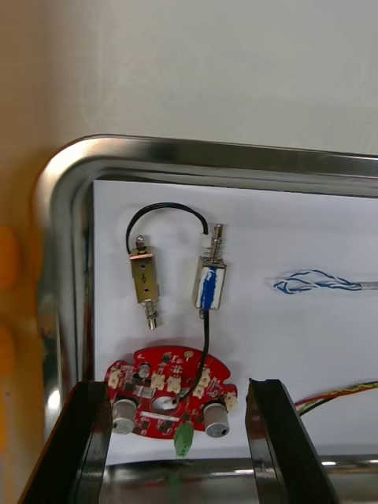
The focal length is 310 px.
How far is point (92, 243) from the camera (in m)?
0.183
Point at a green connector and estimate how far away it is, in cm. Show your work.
Position in the image: (184, 436)
Endpoints: (179, 456), (186, 423)
Apparent span = √((186 − 179)² + (456 − 423)²) = 34 px
Physical span ≈ 2.2 cm
Depth = focal length × physical span ÷ apparent span = 310 × 2.2 ÷ 34 = 20.1 cm
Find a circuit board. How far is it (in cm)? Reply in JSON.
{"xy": [153, 376], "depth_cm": 19.6}
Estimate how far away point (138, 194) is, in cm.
17.9
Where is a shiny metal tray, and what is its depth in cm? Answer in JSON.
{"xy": [63, 205], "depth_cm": 15.9}
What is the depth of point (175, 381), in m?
0.198
